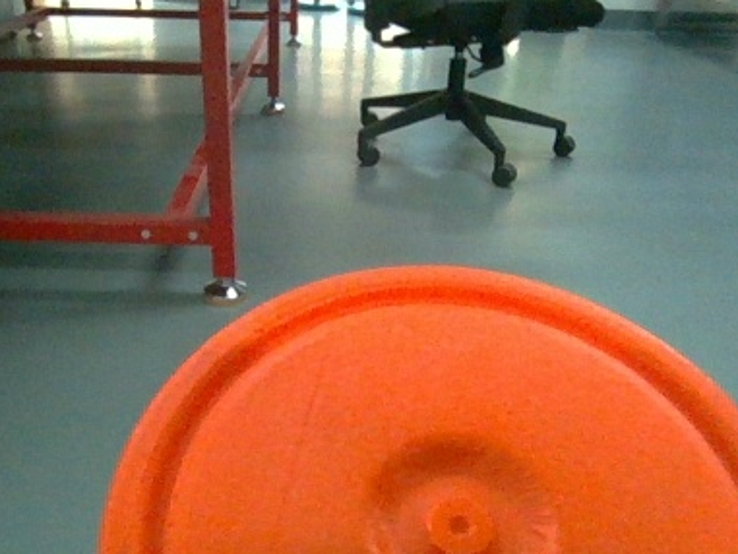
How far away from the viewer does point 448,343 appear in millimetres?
65

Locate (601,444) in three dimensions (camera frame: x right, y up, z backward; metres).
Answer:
(0.019, -0.014, -0.064)

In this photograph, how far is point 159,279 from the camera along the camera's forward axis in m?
1.453

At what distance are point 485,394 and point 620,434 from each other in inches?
0.45

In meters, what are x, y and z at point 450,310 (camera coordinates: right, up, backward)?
(0.007, -0.003, -0.067)

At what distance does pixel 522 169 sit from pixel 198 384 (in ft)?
7.108

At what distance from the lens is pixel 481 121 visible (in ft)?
6.987

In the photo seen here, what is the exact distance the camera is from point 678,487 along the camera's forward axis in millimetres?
63

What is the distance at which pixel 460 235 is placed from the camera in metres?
1.722

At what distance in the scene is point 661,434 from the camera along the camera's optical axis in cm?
6.4

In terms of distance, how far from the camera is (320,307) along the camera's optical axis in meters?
0.067

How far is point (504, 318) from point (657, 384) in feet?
0.045

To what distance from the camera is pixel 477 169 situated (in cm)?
215.1

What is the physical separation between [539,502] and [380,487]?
1.3 centimetres

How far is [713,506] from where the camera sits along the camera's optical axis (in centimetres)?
6.3

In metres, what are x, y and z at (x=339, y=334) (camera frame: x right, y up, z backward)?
(-0.003, -0.005, -0.066)
